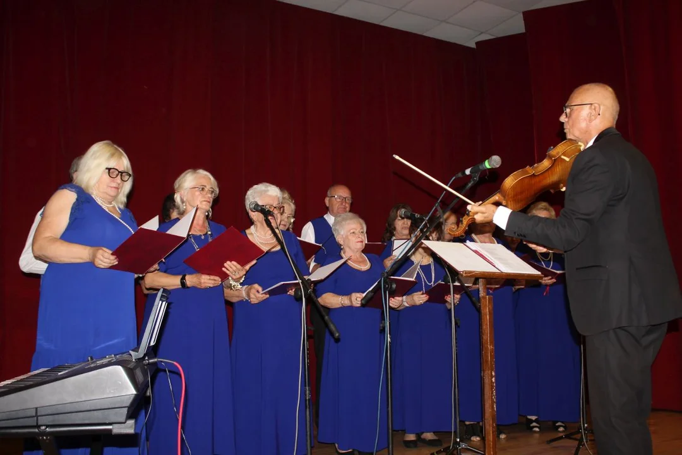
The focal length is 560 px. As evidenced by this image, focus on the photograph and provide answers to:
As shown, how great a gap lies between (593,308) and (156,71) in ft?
13.2

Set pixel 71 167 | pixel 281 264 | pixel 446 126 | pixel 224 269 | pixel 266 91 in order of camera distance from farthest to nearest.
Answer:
pixel 446 126
pixel 266 91
pixel 71 167
pixel 281 264
pixel 224 269

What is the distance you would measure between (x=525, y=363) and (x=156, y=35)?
421cm

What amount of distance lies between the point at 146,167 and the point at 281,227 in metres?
1.50

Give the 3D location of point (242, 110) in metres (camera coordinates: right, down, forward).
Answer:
(-0.93, -1.10, 5.23)

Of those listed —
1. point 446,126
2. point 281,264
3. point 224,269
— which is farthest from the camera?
point 446,126

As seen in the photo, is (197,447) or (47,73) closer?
(197,447)

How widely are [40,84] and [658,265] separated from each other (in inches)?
173

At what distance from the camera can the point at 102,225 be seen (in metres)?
2.60

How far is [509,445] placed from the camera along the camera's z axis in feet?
13.0

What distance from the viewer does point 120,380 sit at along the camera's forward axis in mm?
1572

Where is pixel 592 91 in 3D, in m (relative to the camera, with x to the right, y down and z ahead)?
(1.17, -0.63, 2.60)

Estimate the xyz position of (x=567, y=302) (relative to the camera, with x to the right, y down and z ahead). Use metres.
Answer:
(1.88, 0.62, 4.60)

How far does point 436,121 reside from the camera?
21.7 ft

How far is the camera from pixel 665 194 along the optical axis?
16.8 ft

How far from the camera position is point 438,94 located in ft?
21.9

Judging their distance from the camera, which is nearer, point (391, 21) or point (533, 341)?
point (533, 341)

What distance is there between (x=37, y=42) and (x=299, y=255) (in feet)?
9.06

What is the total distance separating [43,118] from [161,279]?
2127 mm

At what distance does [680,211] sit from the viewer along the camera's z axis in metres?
5.03

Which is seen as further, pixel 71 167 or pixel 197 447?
pixel 71 167

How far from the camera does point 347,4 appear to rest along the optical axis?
5.75 meters

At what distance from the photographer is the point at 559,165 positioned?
2844mm
